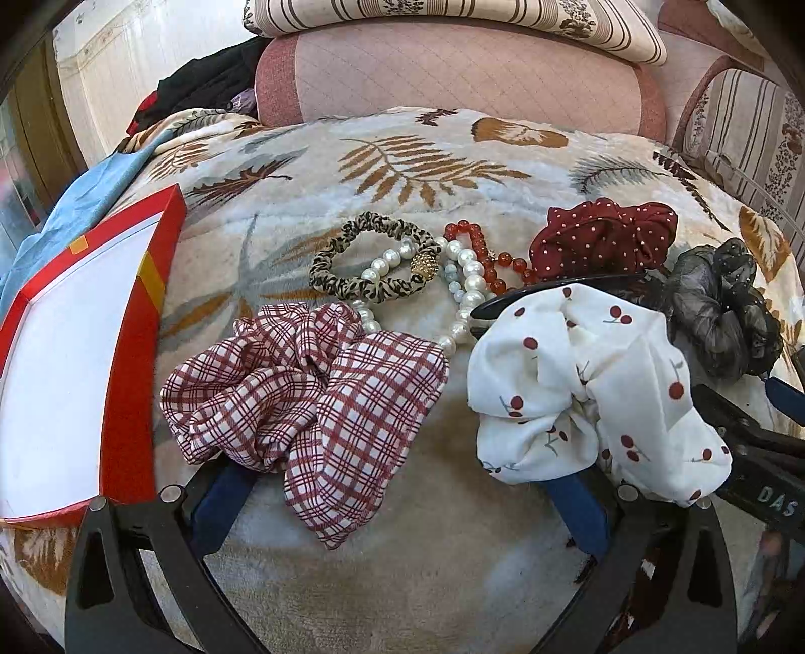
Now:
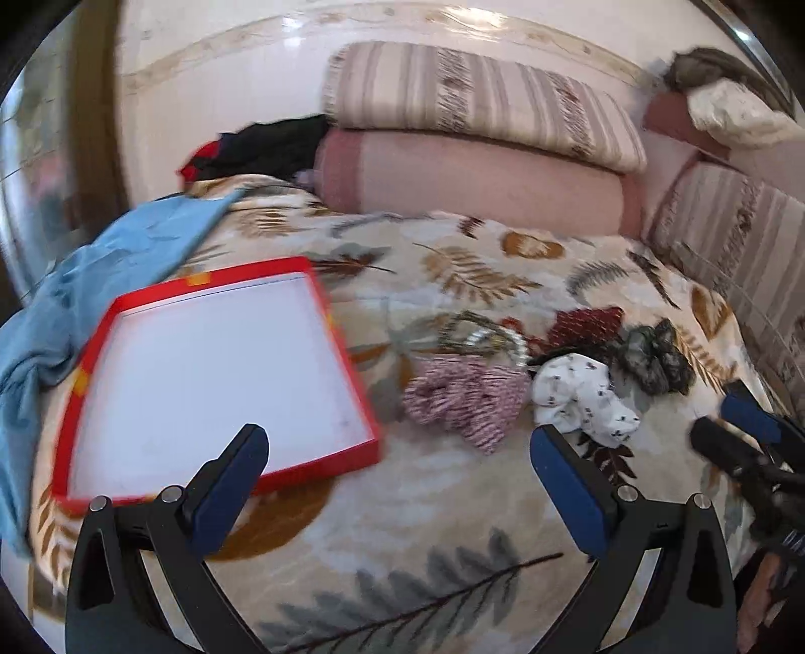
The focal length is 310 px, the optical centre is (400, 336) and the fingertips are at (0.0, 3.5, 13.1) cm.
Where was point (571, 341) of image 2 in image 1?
[577, 265]
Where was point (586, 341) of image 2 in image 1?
[609, 267]
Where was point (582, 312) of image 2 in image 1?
[600, 207]
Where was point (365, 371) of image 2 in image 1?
[183, 344]
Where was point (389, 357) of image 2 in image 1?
[225, 315]
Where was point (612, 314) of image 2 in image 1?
[656, 216]
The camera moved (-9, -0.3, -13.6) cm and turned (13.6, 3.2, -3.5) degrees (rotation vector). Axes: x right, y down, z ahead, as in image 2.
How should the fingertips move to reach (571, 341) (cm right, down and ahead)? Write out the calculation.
Same point in image 1: (577, 265)
Lens distortion: too large to triangulate
Depth by eye ≈ 26.4 cm
Right of the camera ≈ 16.3 cm
Down from the camera ≈ 0.5 cm
From the fingertips = (right, down, depth) - fingertips = (16.3, 0.5, 26.4) - (0.0, 3.5, 13.1) = (16.3, -3.0, 13.3) cm
Would the fingertips close on that exact spot? no
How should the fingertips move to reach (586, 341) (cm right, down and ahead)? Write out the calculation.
Same point in image 1: (609, 267)
Lens distortion: too large to triangulate
Depth by eye ≈ 25.9 cm
Right of the camera ≈ 17.8 cm
Down from the camera ≈ 0.5 cm
From the fingertips = (right, down, depth) - fingertips = (17.8, 0.5, 25.9) - (0.0, 3.5, 13.1) = (17.8, -3.0, 12.8) cm
Would the fingertips close on that exact spot? no
